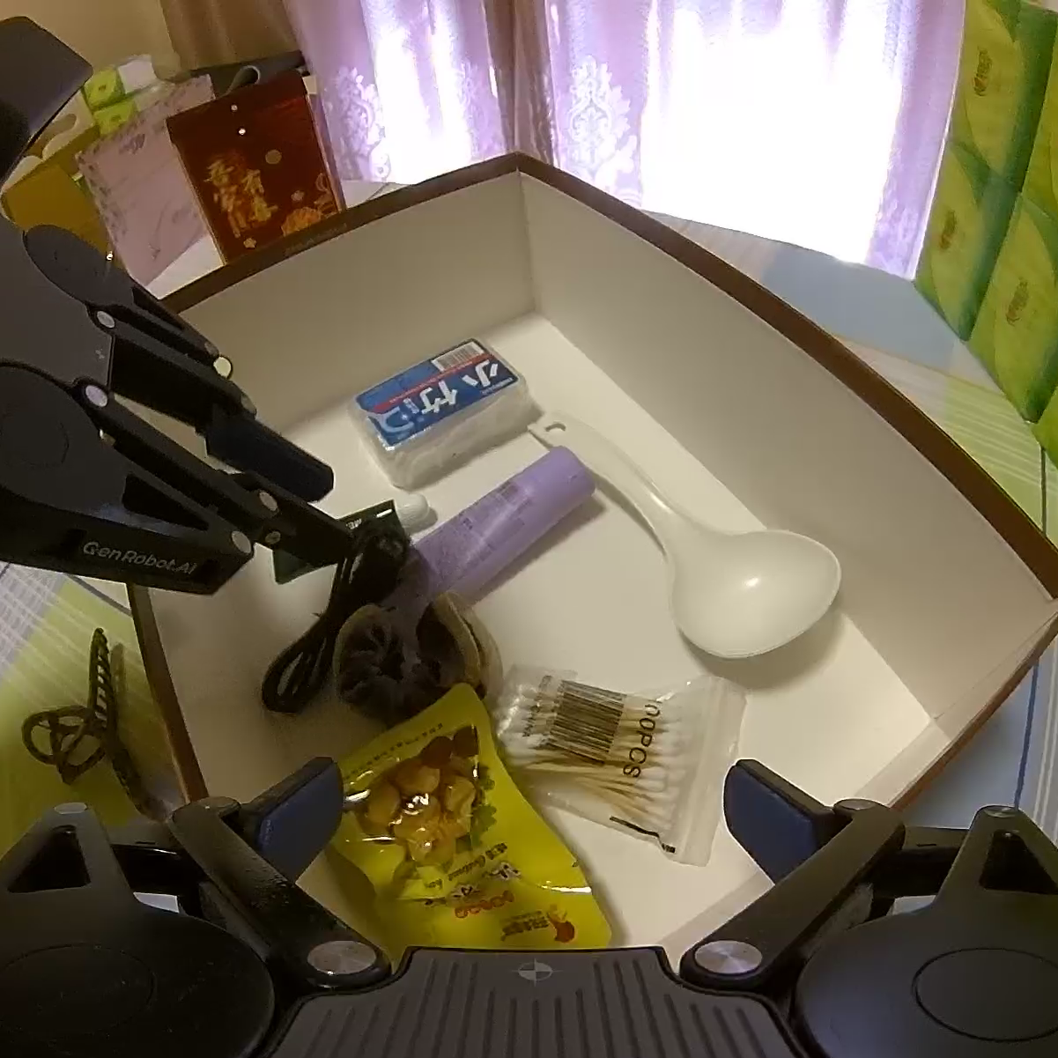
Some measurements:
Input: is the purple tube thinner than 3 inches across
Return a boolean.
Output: true
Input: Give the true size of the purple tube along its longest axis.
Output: about 4.0 inches
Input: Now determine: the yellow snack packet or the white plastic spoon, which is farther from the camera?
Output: the white plastic spoon
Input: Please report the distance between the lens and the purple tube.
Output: about 11.2 inches
